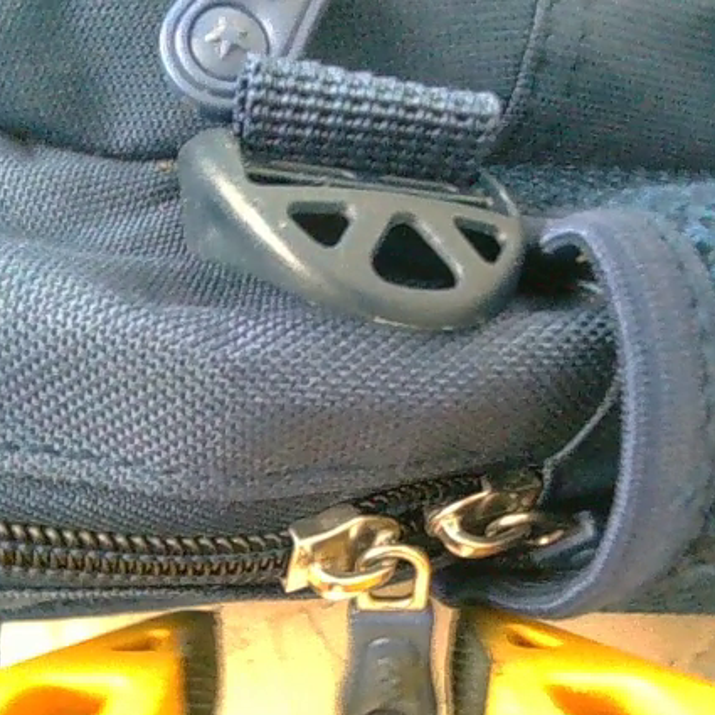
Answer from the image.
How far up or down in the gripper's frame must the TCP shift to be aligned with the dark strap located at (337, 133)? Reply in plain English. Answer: The up/down move of the end effector in its own frame that lines it up with the dark strap located at (337, 133) is 65 mm up.
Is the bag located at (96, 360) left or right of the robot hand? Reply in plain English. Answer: To line up with the bag located at (96, 360), the gripper must shift left.
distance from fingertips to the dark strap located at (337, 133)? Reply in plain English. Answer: The distance separating the dark strap located at (337, 133) from the fingertips is 67 mm.
